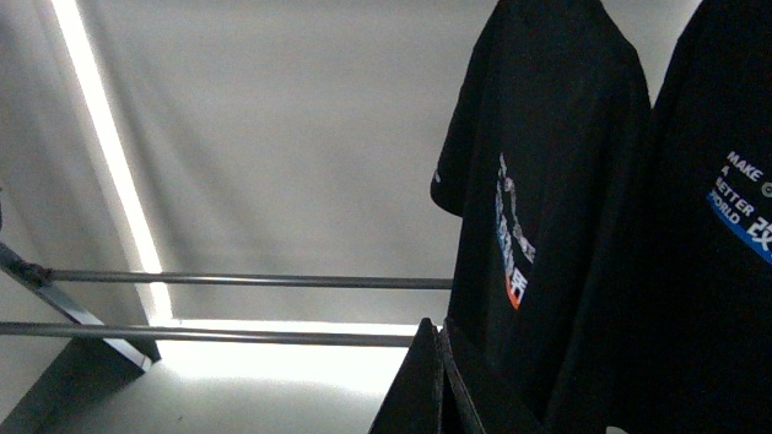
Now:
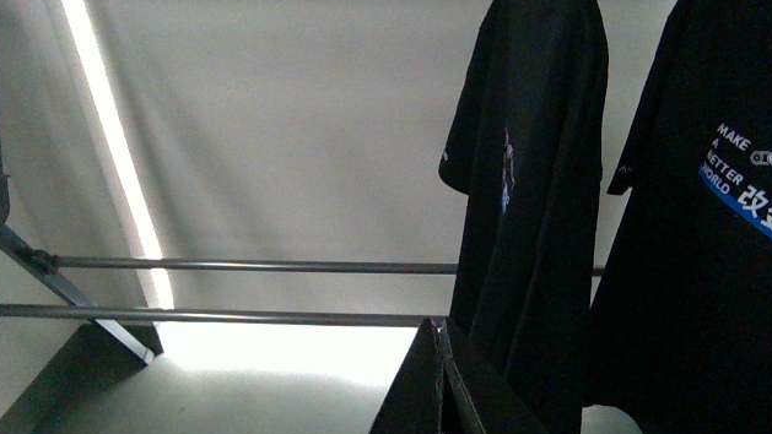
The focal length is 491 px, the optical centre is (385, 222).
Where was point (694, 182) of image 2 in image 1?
[701, 207]
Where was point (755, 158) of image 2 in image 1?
[767, 190]
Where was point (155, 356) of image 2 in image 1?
[152, 363]
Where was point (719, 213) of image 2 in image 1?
[728, 243]
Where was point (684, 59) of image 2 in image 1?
[694, 85]
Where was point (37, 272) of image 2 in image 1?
[31, 285]
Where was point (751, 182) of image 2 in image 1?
[762, 214]
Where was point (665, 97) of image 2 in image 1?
[674, 123]
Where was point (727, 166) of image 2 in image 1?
[737, 195]
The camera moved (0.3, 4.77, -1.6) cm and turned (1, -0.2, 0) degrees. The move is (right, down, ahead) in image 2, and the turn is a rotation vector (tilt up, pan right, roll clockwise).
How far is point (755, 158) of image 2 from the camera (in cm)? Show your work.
In image 1: (767, 190)
Lens distortion: small
With the camera's turn undone = (767, 190) rotated by (-1, 0.2, 0) degrees = (769, 199)
Disparity in y = 199 - 158 = 41 px
Pixels from centre = 199 - 222 = -23 px
Depth = (focal length × move down - pixels from centre × move ahead) / disparity = (491 × 4.77 - (-23) × (-1.6)) / 41 = (2342.07 - 36.8) / 41 = 2305.27 / 41 = 56.2 cm
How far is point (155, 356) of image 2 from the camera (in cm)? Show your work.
In image 1: (152, 363)
Lens distortion: small
With the camera's turn undone = (152, 363) rotated by (-1, 0.2, 0) degrees = (153, 372)
Disparity in y = 372 - 356 = 16 px
Pixels from centre = 372 - 222 = 150 px
Depth = (focal length × move down - pixels from centre × move ahead) / disparity = (491 × 4.77 - 150 × (-1.6)) / 16 = (2342.07 - (-240)) / 16 = 2582.07 / 16 = 161.4 cm
